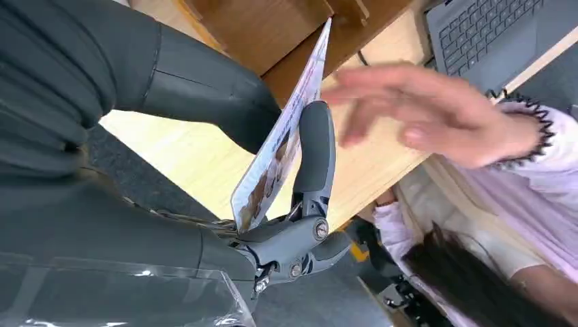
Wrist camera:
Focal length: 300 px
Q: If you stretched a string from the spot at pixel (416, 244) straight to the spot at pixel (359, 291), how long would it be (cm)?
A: 196.8
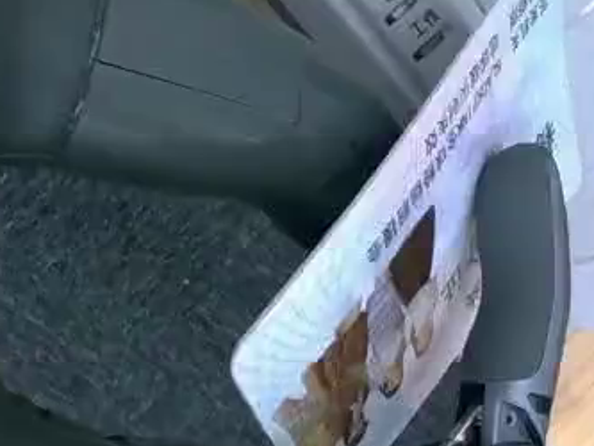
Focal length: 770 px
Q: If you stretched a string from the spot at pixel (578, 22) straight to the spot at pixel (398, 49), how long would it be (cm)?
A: 3.5
